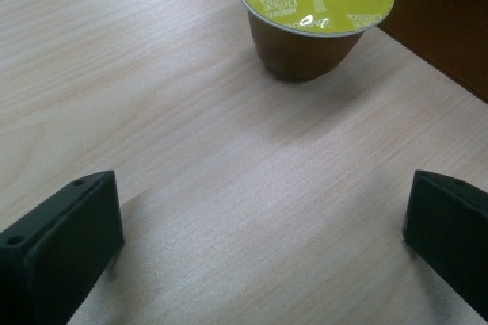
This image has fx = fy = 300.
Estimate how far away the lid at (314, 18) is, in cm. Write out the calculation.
Physical span ≈ 3.8 cm
Edges: (263, 18), (382, 18)
Span in pixels = 382 - 263 = 119 px
Distance from the camera = focal length · physical span / span in pixels = 300 · 3.8 / 119 = 9.6 cm
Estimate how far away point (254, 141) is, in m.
0.118
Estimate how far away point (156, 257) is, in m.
0.099
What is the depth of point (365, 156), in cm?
11.5
